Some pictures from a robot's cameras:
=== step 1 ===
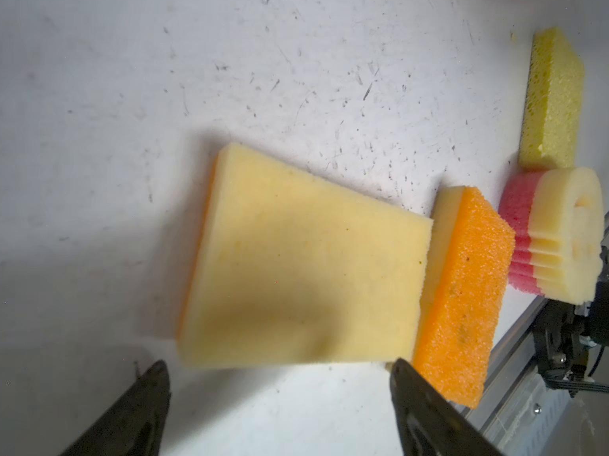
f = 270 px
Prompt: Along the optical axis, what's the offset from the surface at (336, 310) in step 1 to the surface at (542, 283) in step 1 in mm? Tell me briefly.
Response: Around 109 mm, I think.

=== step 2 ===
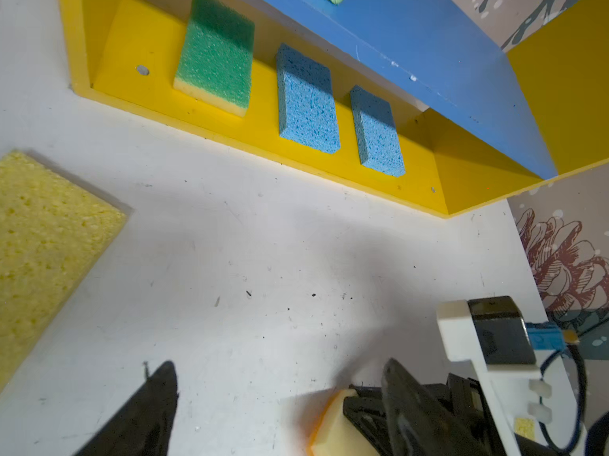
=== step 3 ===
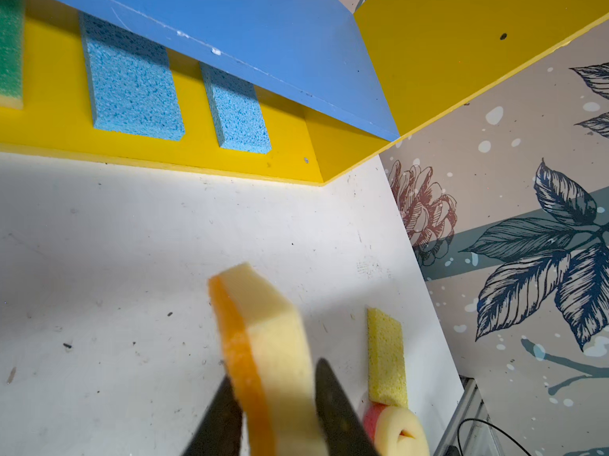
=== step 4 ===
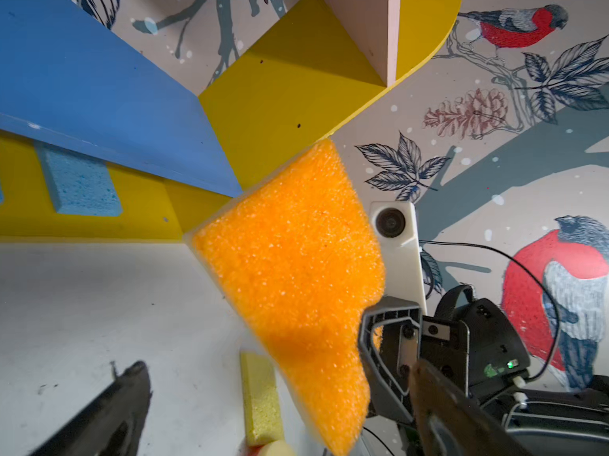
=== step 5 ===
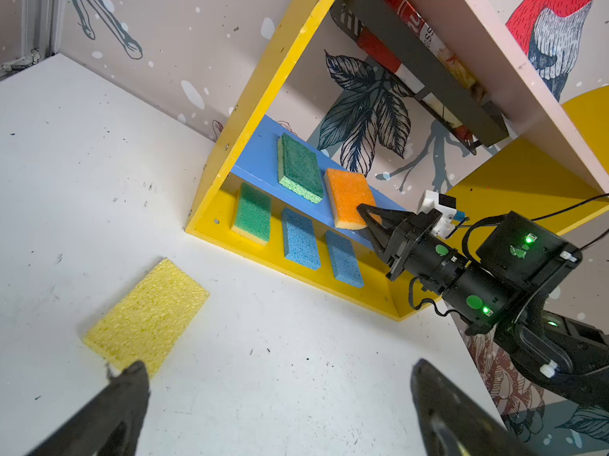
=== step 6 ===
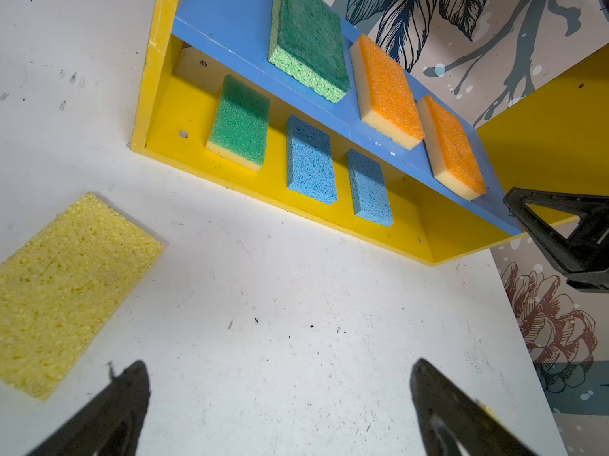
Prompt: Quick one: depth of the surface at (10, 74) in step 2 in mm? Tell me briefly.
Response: 170 mm.

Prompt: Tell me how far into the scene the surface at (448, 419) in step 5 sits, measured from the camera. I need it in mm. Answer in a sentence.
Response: The camera is 81 mm from the surface at (448, 419) in step 5.

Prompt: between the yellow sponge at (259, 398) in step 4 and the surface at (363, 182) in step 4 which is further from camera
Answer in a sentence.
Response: The surface at (363, 182) in step 4 is the more distant one.

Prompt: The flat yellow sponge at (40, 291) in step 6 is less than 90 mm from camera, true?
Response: No

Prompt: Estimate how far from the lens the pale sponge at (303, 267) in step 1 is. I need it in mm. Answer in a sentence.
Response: The depth is 106 mm.

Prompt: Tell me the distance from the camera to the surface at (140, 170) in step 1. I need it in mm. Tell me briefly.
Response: Looks like 88 mm.

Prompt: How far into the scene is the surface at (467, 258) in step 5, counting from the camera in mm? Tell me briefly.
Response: Around 357 mm.

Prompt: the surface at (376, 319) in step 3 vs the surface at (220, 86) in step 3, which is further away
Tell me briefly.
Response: the surface at (376, 319) in step 3

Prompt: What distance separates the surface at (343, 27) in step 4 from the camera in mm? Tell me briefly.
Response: 387 mm from the camera.

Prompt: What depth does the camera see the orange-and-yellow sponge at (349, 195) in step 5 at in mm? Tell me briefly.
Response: 445 mm, roughly.

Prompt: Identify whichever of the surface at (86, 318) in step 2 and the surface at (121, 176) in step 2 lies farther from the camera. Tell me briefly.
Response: The surface at (121, 176) in step 2.

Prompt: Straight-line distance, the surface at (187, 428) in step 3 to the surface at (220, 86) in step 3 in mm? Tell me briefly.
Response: roughly 334 mm

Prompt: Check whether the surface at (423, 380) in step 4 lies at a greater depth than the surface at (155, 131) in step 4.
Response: No

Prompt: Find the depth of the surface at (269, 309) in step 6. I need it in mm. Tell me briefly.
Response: Roughly 286 mm.

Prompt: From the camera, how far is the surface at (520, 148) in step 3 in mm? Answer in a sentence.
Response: The surface at (520, 148) in step 3 sits about 583 mm away.

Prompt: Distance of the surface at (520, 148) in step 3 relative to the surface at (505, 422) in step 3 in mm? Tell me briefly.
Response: About 549 mm, straight-line.

